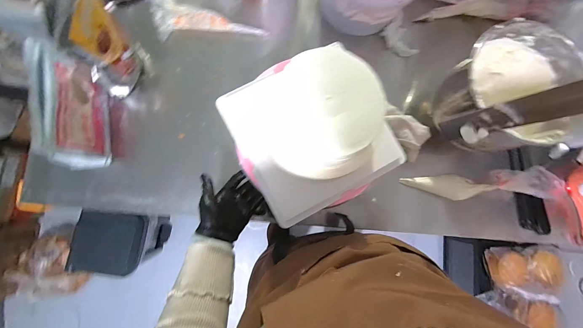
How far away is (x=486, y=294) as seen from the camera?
1.052 m

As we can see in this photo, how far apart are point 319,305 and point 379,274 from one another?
0.088 metres

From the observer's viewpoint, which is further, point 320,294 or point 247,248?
point 247,248

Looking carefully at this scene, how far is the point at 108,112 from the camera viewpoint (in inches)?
23.87

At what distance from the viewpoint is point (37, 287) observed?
110.5 cm

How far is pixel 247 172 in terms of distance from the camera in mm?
496

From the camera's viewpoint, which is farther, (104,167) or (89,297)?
(89,297)

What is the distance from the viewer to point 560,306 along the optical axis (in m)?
1.074

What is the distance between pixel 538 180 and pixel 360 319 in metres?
0.589

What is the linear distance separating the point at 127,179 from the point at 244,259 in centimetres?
76.0

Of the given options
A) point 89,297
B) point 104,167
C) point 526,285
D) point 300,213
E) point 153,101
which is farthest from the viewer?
point 89,297

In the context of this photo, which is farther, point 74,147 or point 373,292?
point 74,147

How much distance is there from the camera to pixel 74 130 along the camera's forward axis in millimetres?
506

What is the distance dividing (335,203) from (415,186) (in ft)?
0.809

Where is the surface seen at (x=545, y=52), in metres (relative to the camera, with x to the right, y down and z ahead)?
(0.489, -0.215, 0.517)

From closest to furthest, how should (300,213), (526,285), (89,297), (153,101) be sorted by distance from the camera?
(300,213) < (153,101) < (526,285) < (89,297)

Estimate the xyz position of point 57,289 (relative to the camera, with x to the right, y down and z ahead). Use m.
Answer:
(-1.010, 0.542, 1.159)

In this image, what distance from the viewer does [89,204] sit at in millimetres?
573

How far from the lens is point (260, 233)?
1289 mm

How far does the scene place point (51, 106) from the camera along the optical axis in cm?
46.7

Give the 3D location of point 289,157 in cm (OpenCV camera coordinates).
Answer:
(-0.3, -1.0, 42.0)

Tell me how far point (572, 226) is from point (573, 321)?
2.350 ft

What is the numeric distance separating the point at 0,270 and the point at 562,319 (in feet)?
7.401
